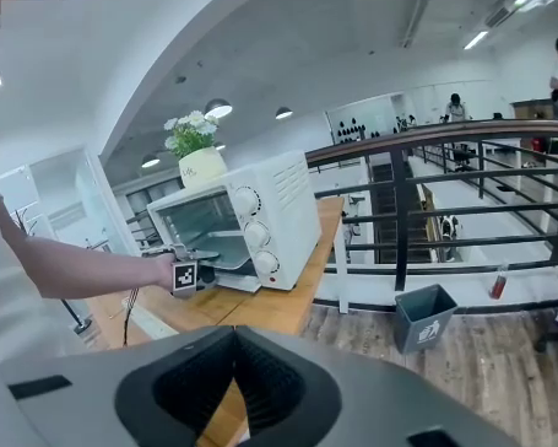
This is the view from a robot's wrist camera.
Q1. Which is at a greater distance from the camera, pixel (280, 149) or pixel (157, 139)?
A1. pixel (280, 149)

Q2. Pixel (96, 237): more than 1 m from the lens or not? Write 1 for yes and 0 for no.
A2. 1

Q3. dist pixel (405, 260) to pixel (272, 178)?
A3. 1.11 m

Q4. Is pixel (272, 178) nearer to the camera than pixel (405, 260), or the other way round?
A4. pixel (272, 178)

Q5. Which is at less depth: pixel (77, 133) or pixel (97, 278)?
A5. pixel (97, 278)

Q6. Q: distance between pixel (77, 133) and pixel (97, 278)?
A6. 3.36 m

